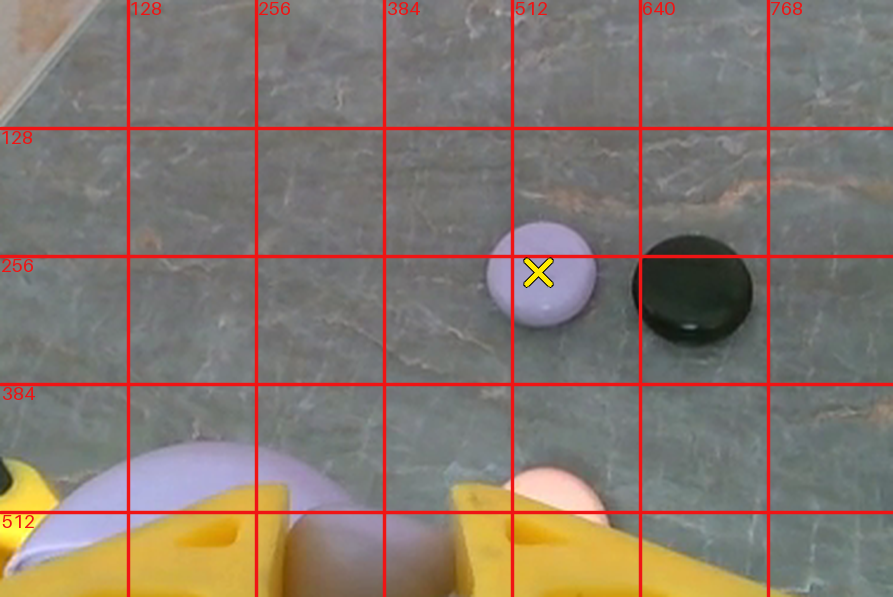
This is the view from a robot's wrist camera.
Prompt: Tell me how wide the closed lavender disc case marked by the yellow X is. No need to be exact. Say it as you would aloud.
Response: five centimetres

